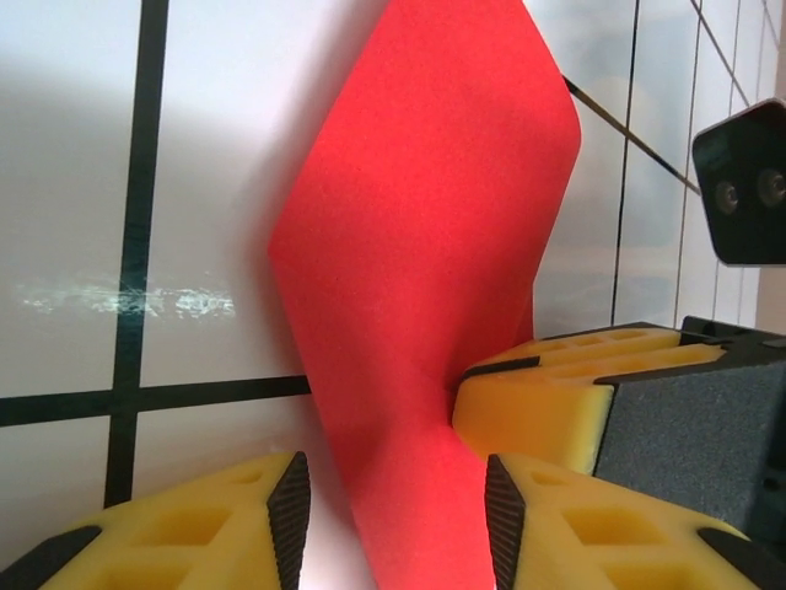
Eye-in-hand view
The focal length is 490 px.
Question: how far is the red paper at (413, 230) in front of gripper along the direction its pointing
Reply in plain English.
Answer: Ignoring sideways offset, the red paper at (413, 230) is ahead of the fingertips along the approach axis by 4.0 centimetres.

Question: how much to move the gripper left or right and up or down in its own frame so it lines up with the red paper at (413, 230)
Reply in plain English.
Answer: The alignment correction needed for the red paper at (413, 230) in the gripper frame is 0.4 centimetres to the right and 3.6 centimetres up.

